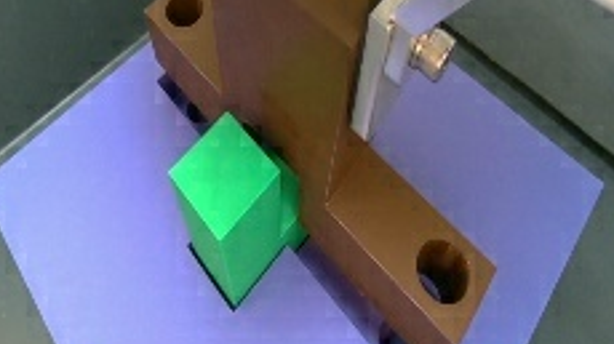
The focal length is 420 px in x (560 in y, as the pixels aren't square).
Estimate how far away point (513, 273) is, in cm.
19.1
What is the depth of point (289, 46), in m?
0.131
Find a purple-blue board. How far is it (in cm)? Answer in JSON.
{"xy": [86, 212], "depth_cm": 20.8}
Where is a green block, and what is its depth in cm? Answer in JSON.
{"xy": [230, 190], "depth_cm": 15.2}
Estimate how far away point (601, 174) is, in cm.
27.5
